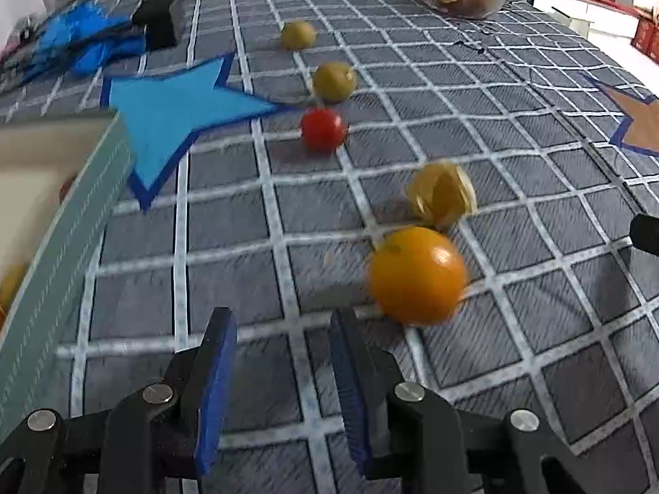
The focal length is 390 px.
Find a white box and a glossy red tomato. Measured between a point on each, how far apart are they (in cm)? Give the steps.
White box: at (23, 143), depth ≈ 20.3 cm
Glossy red tomato: at (323, 130), depth ≈ 20.1 cm
Offset across the image ≈ 18.3 cm
Depth offset = 20.3 - 20.1 = 0.2 cm
Total distance = √(offset across the image² + depth offset²) = √(18.3² + 0.2²) = 18.3 cm
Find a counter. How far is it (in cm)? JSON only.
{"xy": [514, 91], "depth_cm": 24.9}
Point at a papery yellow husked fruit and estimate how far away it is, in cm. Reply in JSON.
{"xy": [441, 194], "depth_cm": 15.4}
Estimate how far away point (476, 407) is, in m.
0.113
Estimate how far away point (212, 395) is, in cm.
7.6
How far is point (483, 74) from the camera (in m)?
0.268
